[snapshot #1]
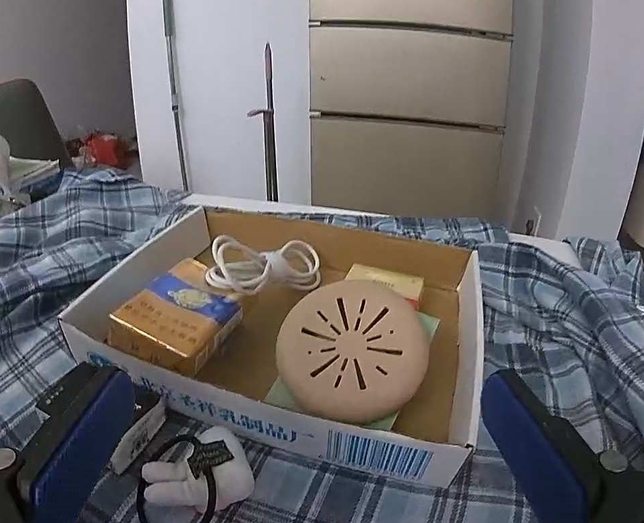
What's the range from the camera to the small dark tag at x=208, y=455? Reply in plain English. Roughly 6.5 in.
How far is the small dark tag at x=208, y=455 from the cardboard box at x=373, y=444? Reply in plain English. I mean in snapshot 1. 2.9 in or so.
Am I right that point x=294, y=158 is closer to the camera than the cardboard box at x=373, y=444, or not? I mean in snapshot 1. No.
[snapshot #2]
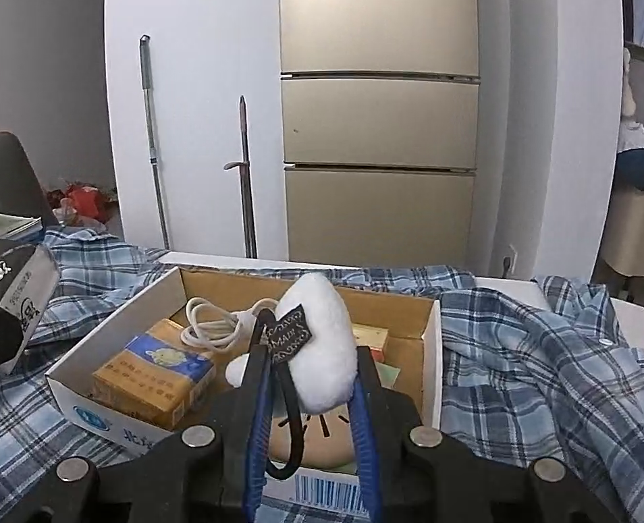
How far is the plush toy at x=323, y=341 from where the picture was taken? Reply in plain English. Close to 4.3 in.
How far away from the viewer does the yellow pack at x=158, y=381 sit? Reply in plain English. That's 8.6 in.
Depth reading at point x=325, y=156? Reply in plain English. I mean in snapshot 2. It's roughly 43.1 in from the lens.
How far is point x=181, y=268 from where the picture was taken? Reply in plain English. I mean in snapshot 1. It's about 10.2 in away.
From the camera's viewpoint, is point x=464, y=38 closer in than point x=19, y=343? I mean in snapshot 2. No.
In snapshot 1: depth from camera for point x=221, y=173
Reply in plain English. Estimated at 69.7 in.
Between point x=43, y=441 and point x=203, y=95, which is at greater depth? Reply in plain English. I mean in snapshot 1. It would be point x=203, y=95.
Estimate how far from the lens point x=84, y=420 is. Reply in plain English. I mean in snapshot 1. Depth: 2.9 in.
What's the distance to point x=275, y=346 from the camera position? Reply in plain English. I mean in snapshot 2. About 4.5 in from the camera.
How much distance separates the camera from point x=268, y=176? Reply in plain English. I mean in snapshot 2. Around 65.5 in.
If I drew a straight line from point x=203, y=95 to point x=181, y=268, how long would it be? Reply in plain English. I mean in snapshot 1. roughly 61.6 in
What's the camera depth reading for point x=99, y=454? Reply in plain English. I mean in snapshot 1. 3.0 in, roughly.
